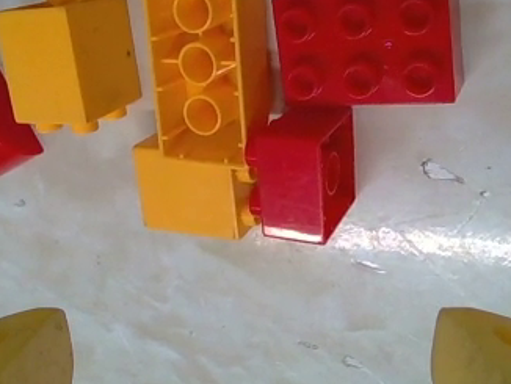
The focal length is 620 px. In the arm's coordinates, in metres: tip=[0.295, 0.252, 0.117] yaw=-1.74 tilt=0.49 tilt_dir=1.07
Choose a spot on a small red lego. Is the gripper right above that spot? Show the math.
Small red lego: at (303, 174)
Where the gripper would land: (411, 129)
Error right in the image: about -0.022 m
Error up in the image: about -0.007 m
Image right, in the arm's axes = (cos(yaw), sin(yaw)) = (cos(-1.74), sin(-1.74)) = (-0.168, -0.986)
Image up, in the arm's axes = (-sin(yaw), cos(yaw)) = (0.986, -0.168)
Move = error right * image right + error up * image up = -0.022 * (-0.168, -0.986) + (-0.007) * (0.986, -0.168) = (-0.003, 0.023) m
Target = tip + move = (0.295, 0.252) + (-0.003, 0.023) = (0.292, 0.275) m
Distance to move = sqrt((-0.003)^2 + 0.023^2) = 0.023 m
Lined up (within 0.02 m)? 0.023 >= 0.02, so no
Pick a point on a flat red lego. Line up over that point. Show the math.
Flat red lego: at (369, 43)
Where the gripper would land: (411, 129)
Error right in the image: about -0.009 m
Error up in the image: about 0.029 m
Image right, in the arm's axes = (cos(yaw), sin(yaw)) = (cos(-1.74), sin(-1.74)) = (-0.168, -0.986)
Image up, in the arm's axes = (-sin(yaw), cos(yaw)) = (0.986, -0.168)
Move = error right * image right + error up * image up = -0.009 * (-0.168, -0.986) + 0.029 * (0.986, -0.168) = (0.030, 0.004) m
Target = tip + move = (0.295, 0.252) + (0.030, 0.004) = (0.325, 0.256) m
Distance to move = sqrt(0.030^2 + 0.004^2) = 0.030 m
Lined up before the move (within 0.02 m)? 0.030 >= 0.02, so no
